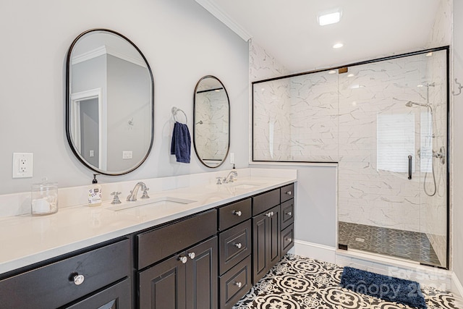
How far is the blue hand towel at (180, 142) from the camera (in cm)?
194.8
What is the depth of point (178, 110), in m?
2.01
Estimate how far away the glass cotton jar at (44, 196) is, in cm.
116.4
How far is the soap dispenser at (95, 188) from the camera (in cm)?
135.6
